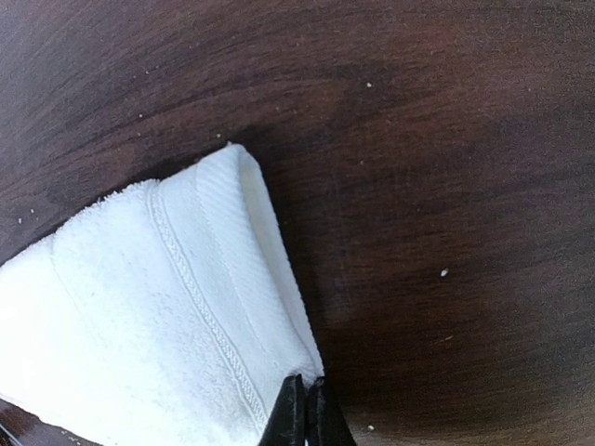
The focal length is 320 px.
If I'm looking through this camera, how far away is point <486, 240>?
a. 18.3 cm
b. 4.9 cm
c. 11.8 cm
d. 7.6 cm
d
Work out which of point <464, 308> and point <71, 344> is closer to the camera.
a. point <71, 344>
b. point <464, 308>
b
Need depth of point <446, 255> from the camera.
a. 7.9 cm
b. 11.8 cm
a
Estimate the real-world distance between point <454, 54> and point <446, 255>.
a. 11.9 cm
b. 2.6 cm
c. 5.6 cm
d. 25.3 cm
c
